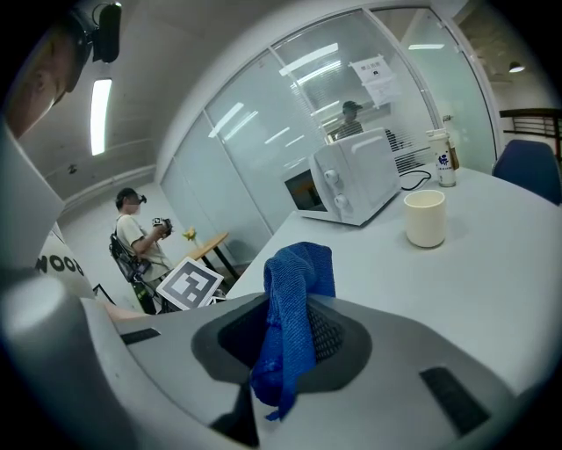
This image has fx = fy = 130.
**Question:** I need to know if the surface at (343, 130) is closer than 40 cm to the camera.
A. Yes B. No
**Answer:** B.

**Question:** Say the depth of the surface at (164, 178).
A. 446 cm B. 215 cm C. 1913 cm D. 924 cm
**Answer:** B.

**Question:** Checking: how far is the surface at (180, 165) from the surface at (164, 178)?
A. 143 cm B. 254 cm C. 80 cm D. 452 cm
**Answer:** C.

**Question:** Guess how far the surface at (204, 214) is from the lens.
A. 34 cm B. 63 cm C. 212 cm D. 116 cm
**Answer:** C.

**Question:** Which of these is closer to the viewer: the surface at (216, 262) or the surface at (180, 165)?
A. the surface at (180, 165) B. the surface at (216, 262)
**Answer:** A.

